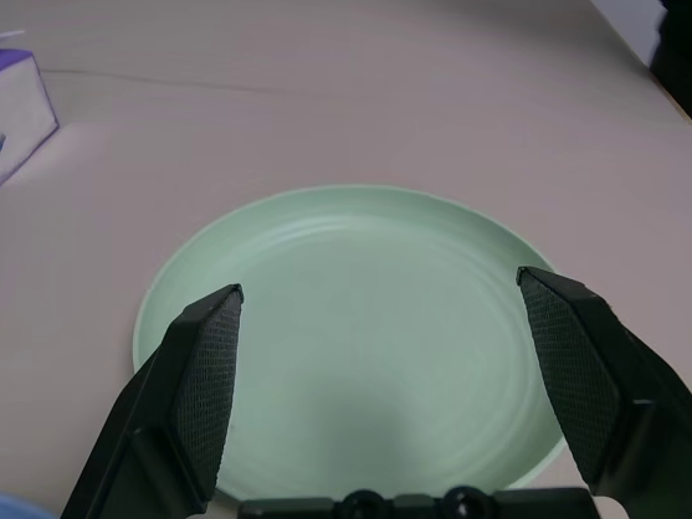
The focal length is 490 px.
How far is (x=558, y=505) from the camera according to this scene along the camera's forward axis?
0.061 m

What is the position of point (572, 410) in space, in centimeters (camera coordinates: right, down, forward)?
(4.6, 3.1, 9.8)

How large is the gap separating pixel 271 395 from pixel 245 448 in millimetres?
27

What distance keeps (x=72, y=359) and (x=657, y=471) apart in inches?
9.05

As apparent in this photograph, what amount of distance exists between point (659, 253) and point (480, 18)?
0.465 meters

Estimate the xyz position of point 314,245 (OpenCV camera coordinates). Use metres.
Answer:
(-0.018, -0.008, 0.278)

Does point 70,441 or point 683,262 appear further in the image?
point 683,262

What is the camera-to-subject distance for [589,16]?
66.1cm

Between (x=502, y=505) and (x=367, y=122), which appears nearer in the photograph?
(x=502, y=505)

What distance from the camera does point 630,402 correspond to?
78 millimetres

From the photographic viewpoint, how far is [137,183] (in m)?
0.334

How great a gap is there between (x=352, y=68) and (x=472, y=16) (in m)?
0.251

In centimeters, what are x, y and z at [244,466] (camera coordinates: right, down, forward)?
(-3.8, 7.8, 18.2)

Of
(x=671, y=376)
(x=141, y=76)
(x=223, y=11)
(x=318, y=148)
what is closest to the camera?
(x=671, y=376)

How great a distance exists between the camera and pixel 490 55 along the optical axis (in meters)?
0.543

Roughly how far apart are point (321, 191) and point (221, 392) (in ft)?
0.657

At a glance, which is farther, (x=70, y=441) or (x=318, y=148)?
(x=318, y=148)

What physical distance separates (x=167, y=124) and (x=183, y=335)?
13.61 inches

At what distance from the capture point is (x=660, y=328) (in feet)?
0.823

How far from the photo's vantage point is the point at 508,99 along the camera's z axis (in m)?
0.457

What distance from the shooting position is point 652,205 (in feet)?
1.099

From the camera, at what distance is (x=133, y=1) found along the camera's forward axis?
0.656 metres

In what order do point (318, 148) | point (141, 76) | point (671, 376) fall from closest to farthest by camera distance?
point (671, 376)
point (318, 148)
point (141, 76)
